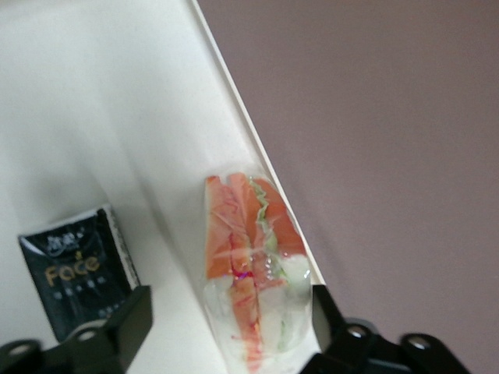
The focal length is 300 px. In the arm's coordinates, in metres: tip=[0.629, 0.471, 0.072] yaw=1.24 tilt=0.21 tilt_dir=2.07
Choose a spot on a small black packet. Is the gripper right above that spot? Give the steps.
Small black packet: at (83, 274)
Going straight down, the gripper lands at: (234, 290)
Error right in the picture ≈ -0.091 m
Error up in the picture ≈ 0.001 m
Picture right, in the arm's axes = (cos(yaw), sin(yaw)) = (cos(1.24), sin(1.24)) = (0.325, 0.946)
Picture up, in the arm's axes = (-sin(yaw), cos(yaw)) = (-0.946, 0.325)
Move = error right × picture right + error up × picture up = -0.091 × (0.325, 0.946) + 0.001 × (-0.946, 0.325) = (-0.031, -0.086) m
Goal = tip + move = (0.629, 0.471) + (-0.031, -0.086) = (0.598, 0.385) m
Length of the move = √((-0.031)² + (-0.086)²) = 0.091 m
Lined up (within 0.02 m)? 0.091 ≥ 0.02, so no
